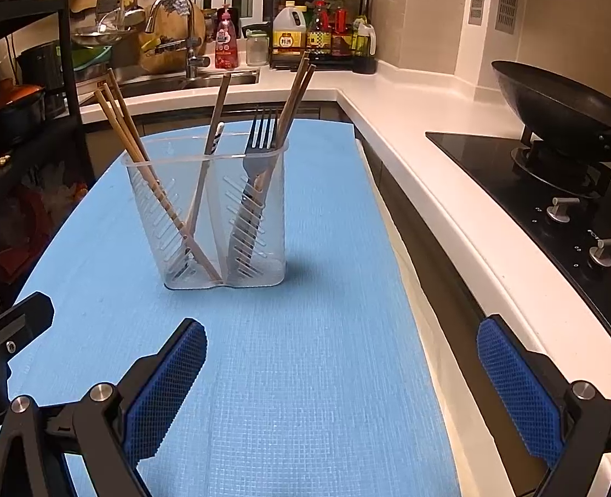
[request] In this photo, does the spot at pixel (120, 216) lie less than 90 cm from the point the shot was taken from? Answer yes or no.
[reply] Yes
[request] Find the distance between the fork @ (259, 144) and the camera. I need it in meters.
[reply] That's 0.268 m.
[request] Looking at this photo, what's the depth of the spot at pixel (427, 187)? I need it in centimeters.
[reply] Looks like 42.8 cm.
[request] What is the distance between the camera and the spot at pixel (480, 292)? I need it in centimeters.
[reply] It's roughly 30.6 cm from the lens.
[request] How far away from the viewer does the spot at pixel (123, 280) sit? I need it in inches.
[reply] Maybe 14.3 in.
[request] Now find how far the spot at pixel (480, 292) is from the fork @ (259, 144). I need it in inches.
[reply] Roughly 10.0 in in a straight line.
